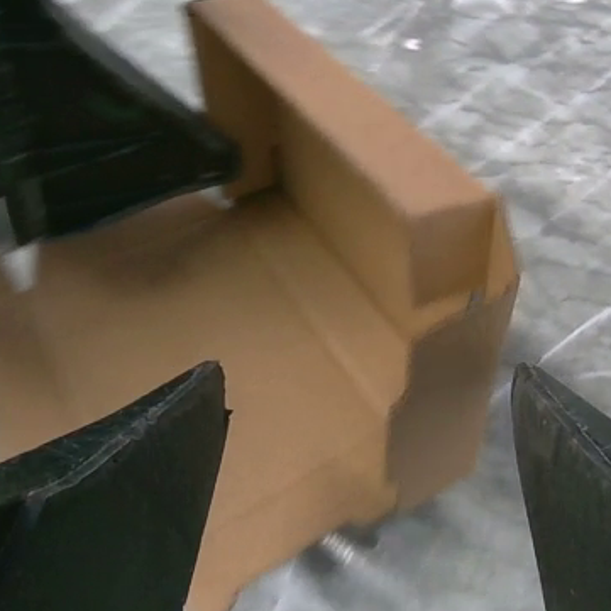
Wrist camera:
After a 35 mm push forward along its pointing axis, is the end effector still shy of the sharp brown cardboard paper box at pixel (349,291)?
A) No B) Yes
B) Yes
I need to line up with the sharp brown cardboard paper box at pixel (349,291). How far sideways?
left by 10 mm
